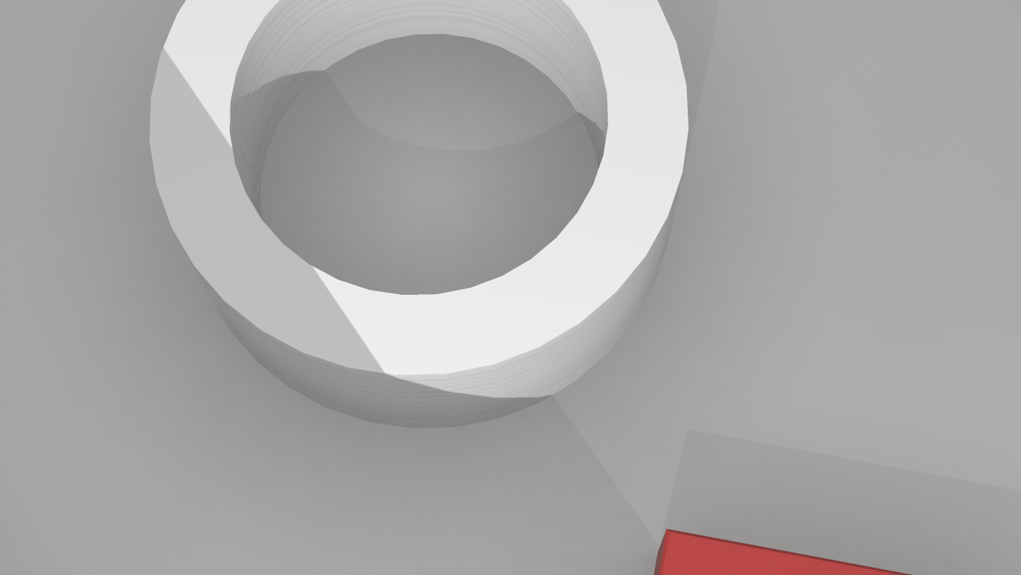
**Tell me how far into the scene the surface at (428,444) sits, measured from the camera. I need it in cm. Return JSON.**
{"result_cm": 43.7}

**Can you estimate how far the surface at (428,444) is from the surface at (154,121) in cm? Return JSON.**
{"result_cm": 9.1}

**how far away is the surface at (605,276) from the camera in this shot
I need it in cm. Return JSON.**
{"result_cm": 39.7}

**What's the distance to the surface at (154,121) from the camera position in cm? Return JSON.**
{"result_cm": 40.7}

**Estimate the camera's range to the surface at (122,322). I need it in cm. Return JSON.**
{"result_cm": 44.5}

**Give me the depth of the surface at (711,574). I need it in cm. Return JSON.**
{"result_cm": 39.7}

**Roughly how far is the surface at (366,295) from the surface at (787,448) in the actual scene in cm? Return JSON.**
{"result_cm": 10.2}

